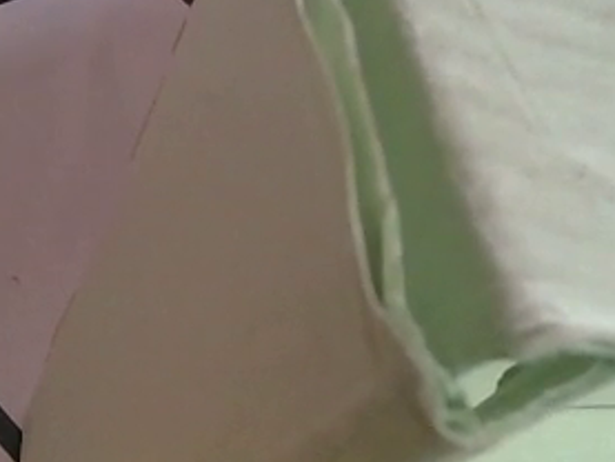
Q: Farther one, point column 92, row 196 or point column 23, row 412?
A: point column 92, row 196
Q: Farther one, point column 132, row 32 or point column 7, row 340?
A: point column 132, row 32
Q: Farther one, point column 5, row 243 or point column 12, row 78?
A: point column 12, row 78
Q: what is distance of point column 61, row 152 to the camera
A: 6.4 in
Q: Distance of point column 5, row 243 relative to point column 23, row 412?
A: 1.2 in
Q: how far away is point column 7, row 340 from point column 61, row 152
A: 1.7 in
